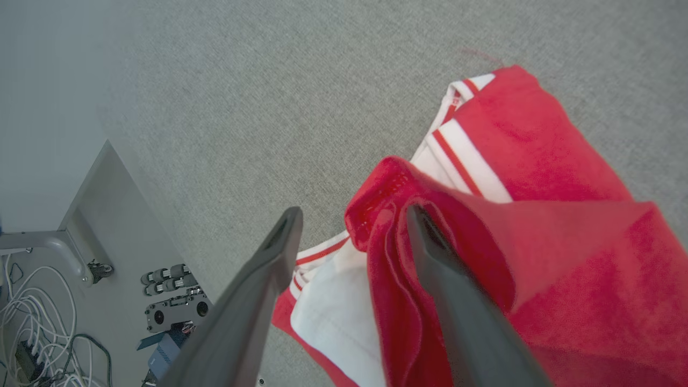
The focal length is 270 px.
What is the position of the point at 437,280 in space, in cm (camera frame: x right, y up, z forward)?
(2.8, -2.6, 7.8)

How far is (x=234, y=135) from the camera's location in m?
0.197

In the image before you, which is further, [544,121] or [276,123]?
[276,123]

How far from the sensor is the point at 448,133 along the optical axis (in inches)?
4.96

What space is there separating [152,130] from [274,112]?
0.135 meters

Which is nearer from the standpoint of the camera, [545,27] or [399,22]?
[545,27]

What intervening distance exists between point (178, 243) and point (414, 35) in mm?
245

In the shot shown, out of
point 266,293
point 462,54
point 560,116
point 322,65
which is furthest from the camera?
point 322,65

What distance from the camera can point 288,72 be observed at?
0.599 ft

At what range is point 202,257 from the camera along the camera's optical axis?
216 millimetres

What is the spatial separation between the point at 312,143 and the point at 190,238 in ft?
0.460

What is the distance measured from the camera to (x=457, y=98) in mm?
140

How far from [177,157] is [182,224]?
58 millimetres

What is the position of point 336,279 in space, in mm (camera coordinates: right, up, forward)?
(-3, -45, 137)

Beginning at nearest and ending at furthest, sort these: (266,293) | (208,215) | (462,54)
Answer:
(266,293)
(462,54)
(208,215)

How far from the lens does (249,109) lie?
19.3 centimetres

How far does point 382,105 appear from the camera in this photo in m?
0.158

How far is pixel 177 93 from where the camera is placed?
0.224 metres

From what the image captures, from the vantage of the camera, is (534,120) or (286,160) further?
(286,160)

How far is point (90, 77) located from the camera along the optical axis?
0.935ft

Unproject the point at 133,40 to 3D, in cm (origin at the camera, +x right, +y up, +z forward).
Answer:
(-20.8, 15.2, 25.4)

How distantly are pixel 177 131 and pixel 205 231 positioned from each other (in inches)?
3.53

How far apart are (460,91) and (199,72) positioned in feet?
0.661
